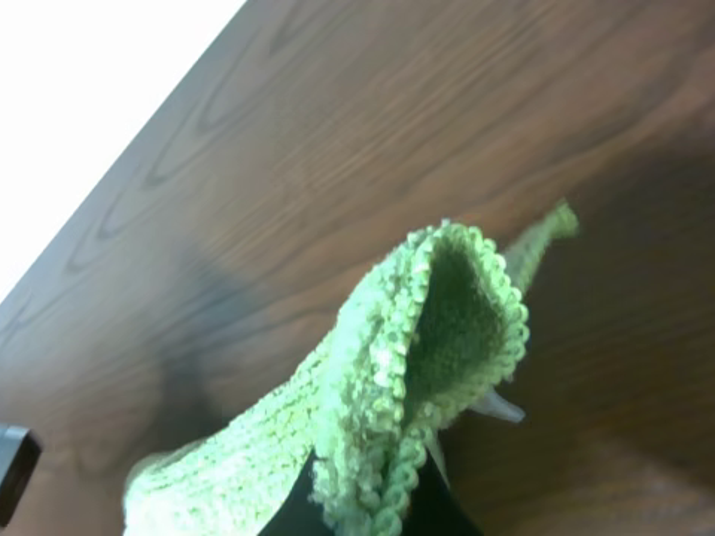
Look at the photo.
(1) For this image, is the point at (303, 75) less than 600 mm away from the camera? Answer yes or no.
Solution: Yes.
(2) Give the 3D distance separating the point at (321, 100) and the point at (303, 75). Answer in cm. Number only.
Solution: 4.0
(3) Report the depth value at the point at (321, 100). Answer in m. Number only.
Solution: 0.296
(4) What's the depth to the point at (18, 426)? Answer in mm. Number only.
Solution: 534
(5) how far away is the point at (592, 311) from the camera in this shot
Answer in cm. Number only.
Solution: 15.0
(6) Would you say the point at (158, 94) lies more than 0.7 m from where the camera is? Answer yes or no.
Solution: No.
